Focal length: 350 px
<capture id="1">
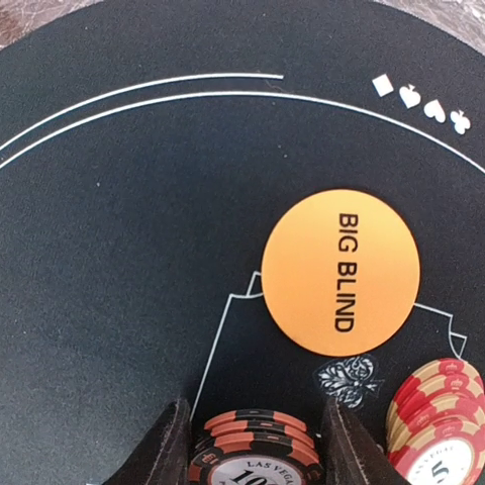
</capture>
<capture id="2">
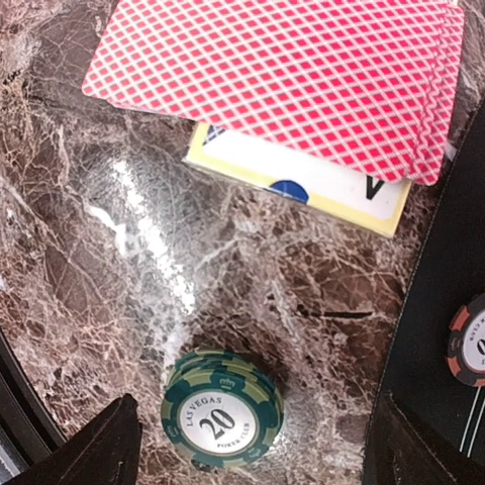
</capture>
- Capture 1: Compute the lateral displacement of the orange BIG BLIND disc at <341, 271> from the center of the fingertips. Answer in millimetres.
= 24 to the right
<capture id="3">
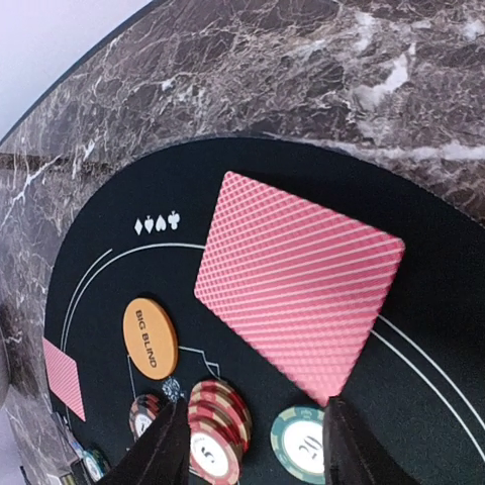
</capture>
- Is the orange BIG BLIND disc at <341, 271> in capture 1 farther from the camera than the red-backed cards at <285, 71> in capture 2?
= Yes.
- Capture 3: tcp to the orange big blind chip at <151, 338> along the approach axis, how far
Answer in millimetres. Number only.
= 82
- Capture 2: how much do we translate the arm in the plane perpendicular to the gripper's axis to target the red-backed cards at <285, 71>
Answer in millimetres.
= 7 to the right / 92 up
